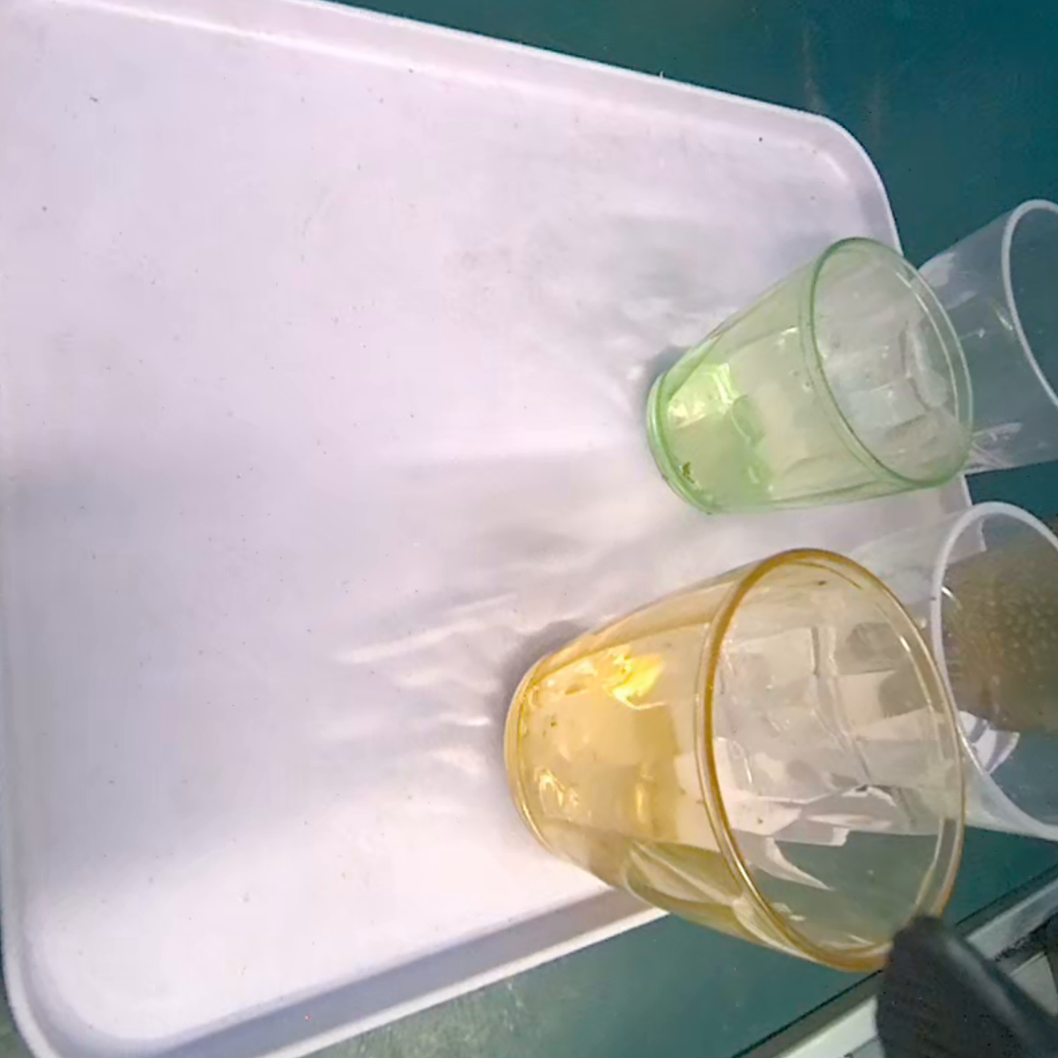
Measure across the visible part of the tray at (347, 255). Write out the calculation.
True size: about 26.9 cm
Edge pixels: (439, 29), (500, 977)
Apparent size = sqrt((500 - 439)^2 + (977 - 29)^2) = 950 px
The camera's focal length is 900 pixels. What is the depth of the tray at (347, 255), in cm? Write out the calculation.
Distance from the camera = focal length * true size / apparent size = 900 * 26.9 / 950 = 25.5 cm
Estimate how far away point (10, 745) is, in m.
0.20
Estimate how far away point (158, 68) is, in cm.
25.7
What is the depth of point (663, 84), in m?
0.35
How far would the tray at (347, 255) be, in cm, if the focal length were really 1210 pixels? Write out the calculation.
Distance from the camera = focal length * true size / apparent size = 1210 * 26.9 / 950 = 34.3 cm
